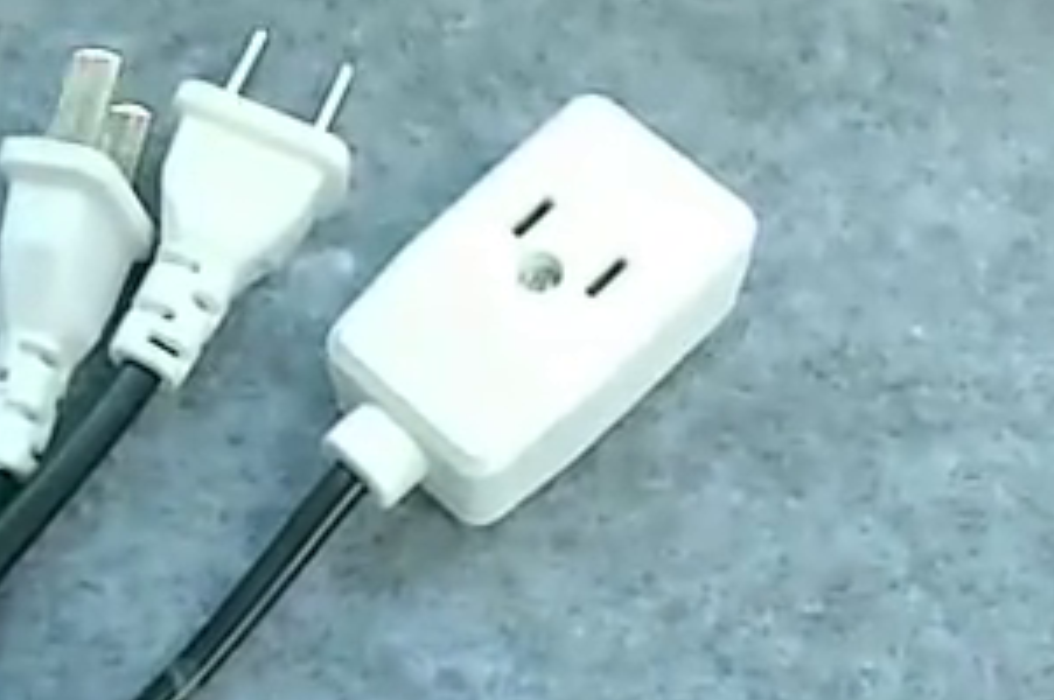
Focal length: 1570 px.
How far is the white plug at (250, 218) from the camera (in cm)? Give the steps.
Real span ≈ 1.8 cm
Endpoints: (161, 194), (306, 233)
Apparent span = sqrt((306 - 161)^2 + (233 - 194)^2) = 150 px
Depth = focal length * real span / apparent span = 1570 * 1.8 / 150 = 18.8 cm
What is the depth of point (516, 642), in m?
0.186
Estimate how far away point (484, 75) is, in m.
0.219
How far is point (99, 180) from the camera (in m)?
0.186
